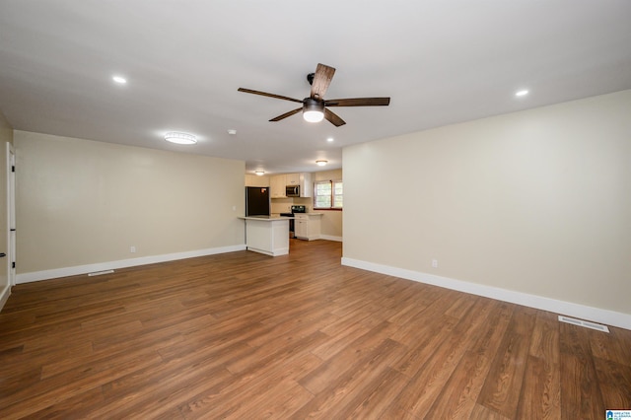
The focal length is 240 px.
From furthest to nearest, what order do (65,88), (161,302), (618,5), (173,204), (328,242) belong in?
(328,242), (173,204), (161,302), (65,88), (618,5)

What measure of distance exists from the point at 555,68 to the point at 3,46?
462 cm

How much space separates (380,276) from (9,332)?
4726 mm

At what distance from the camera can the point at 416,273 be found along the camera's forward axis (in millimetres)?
4145

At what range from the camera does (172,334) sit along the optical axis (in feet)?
8.04

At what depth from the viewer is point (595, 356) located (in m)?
2.12

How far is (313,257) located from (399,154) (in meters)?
3.09

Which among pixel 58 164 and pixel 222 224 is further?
pixel 222 224

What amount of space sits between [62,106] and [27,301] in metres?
2.65

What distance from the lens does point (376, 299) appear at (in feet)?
11.0

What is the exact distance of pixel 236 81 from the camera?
2.40m

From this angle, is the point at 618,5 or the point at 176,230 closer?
the point at 618,5

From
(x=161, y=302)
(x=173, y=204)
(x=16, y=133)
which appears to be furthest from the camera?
(x=173, y=204)

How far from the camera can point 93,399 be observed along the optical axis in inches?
64.1

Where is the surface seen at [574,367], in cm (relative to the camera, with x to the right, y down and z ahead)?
(213, 129, 198)

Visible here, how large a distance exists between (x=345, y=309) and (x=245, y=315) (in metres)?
1.22

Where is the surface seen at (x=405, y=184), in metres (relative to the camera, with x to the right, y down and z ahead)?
(1.60, -0.45, 4.27)

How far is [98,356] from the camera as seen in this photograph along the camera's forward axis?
210 centimetres

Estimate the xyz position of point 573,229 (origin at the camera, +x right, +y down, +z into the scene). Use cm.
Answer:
(309, 23, 289)

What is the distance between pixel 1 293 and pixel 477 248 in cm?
650

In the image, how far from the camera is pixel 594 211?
2.78 m

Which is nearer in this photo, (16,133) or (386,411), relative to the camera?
(386,411)

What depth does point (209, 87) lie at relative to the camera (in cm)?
253
